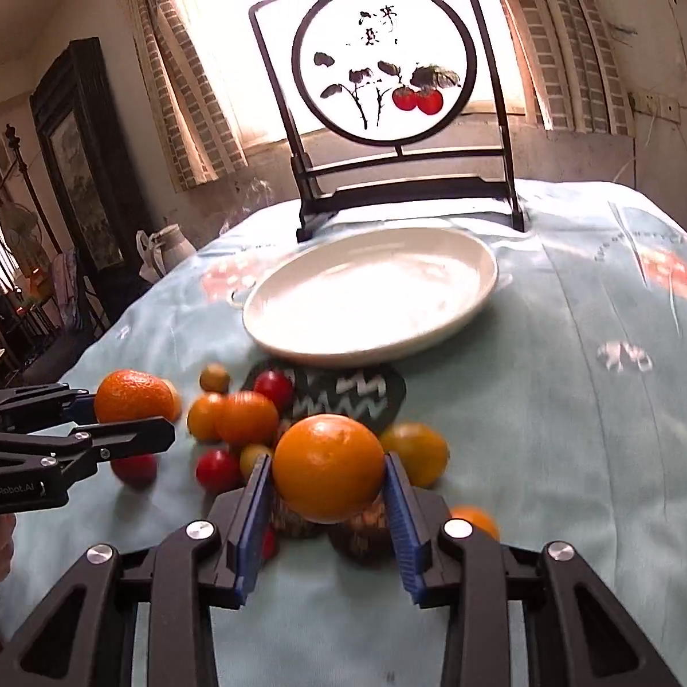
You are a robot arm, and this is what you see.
For a two-finger grasp, how wide is the small orange at (327, 466)? (in mm) Roughly is fine. 37
I'm wondering whether the smaller orange citrus at (247, 420) is less wide than 30 millimetres. Yes or no? no
Quick one: depth of the white plate? (in mm) Roughly is fine. 352
